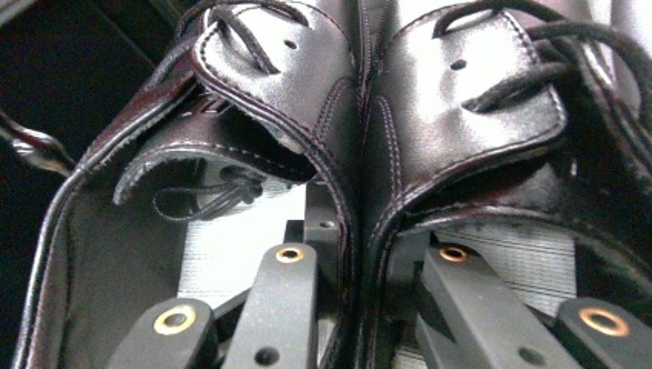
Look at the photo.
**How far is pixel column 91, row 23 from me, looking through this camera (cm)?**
Roughly 96.9 centimetres

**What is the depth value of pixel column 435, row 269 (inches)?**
Roughly 2.8 inches

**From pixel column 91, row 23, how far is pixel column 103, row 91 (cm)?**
Roughly 19.5 centimetres

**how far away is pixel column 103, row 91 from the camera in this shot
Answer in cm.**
Roughly 105.3 centimetres

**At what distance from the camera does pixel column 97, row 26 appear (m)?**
Roughly 0.986 metres

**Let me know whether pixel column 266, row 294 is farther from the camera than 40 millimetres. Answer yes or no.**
Yes

